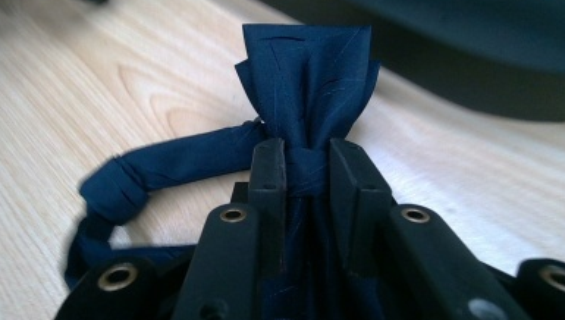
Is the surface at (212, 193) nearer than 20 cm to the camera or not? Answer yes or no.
yes
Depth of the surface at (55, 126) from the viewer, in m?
0.155 m
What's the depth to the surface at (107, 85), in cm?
16.5 cm
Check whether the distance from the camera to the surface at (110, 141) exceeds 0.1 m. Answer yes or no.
yes
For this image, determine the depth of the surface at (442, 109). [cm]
13.8 cm
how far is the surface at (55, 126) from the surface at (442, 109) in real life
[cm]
18.3 cm
